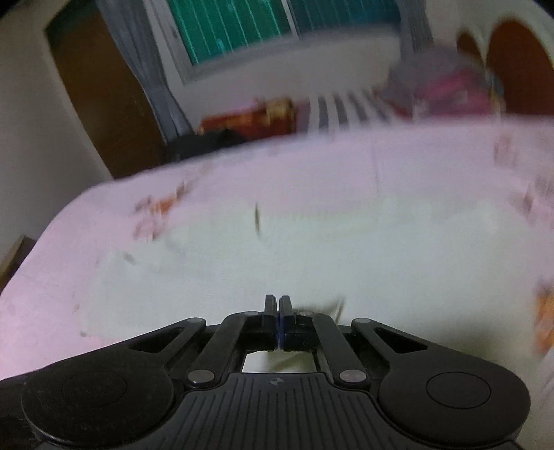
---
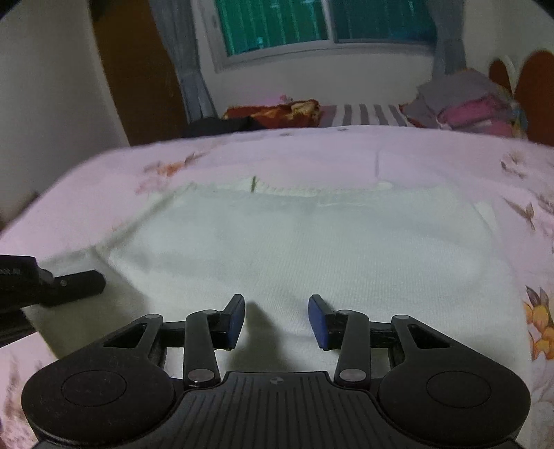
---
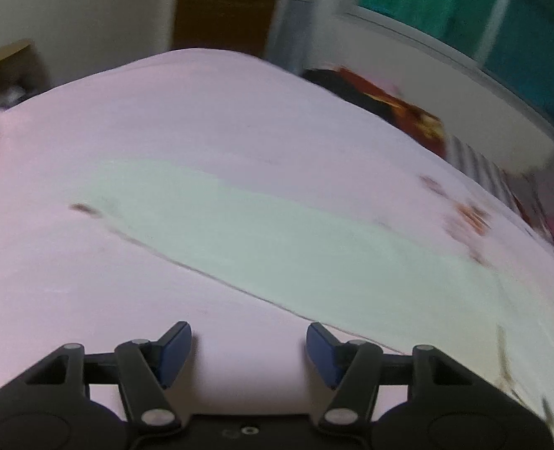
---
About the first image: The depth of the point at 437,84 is 87.7 centimetres.
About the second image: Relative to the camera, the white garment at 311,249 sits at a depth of 20.6 centimetres.
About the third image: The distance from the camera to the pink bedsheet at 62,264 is 16.2 centimetres.
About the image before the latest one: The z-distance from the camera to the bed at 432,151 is 30.5 centimetres.
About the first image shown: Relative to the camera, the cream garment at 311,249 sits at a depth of 24.6 centimetres.
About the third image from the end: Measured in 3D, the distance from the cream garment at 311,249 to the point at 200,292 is 11.8 centimetres.
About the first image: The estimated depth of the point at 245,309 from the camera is 21.7 centimetres.
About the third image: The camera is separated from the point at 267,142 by 32.0 centimetres.
